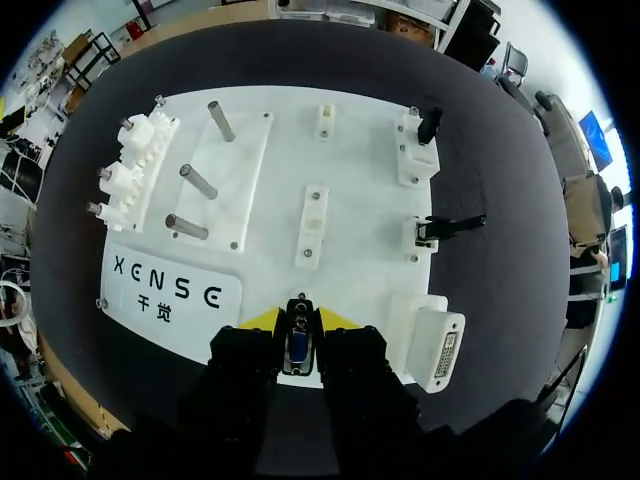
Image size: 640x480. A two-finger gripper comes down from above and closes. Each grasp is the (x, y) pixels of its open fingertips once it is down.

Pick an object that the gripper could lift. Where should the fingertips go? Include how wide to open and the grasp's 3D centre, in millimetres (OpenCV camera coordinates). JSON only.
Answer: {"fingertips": [[304, 120], [347, 126]], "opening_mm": 37, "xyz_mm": [15, -92, 159]}

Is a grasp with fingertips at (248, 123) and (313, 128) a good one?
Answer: No

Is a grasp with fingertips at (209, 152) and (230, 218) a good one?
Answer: Yes

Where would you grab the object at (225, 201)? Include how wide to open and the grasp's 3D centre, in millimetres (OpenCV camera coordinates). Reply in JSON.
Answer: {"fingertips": [[180, 131], [271, 158]], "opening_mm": 90, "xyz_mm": [-66, -68, 137]}

